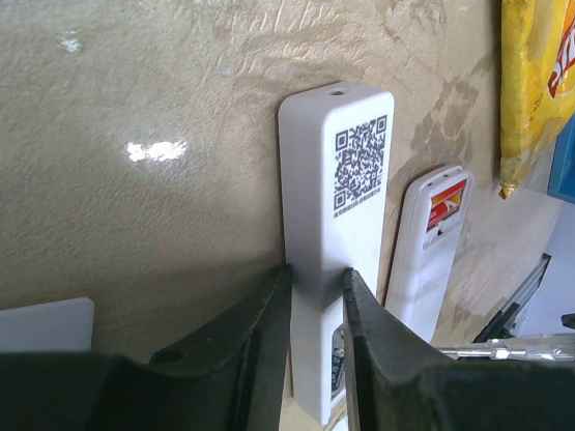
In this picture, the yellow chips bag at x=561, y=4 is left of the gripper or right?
Right
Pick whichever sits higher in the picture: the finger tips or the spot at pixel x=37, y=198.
The spot at pixel x=37, y=198
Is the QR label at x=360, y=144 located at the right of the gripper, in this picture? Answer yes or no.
Yes
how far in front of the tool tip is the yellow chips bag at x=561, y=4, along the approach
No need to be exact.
17 centimeters
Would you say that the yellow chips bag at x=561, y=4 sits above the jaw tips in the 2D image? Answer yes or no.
Yes
